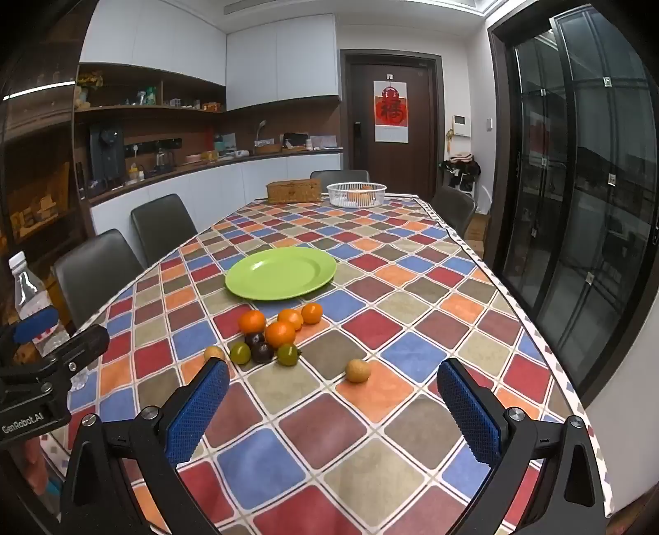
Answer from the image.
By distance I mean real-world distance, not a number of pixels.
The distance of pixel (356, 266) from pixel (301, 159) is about 181.5 cm.
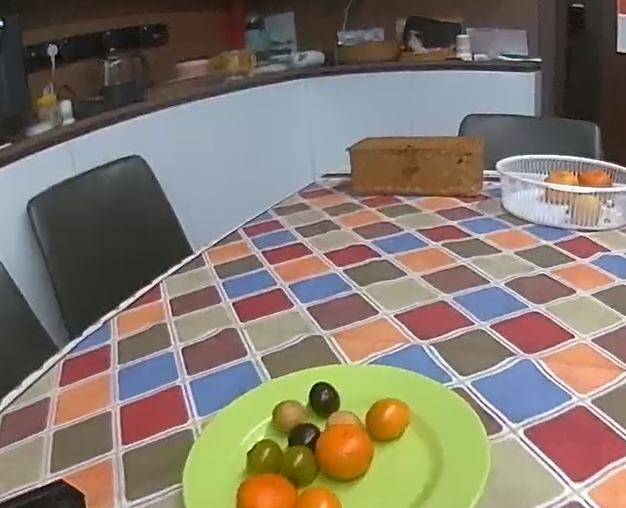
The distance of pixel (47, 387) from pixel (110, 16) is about 162.6 cm.
